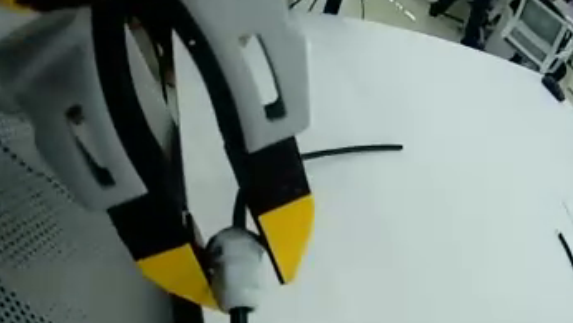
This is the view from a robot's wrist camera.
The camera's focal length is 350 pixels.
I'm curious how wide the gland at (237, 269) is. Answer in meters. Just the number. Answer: 0.02
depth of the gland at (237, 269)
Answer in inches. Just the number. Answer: 4
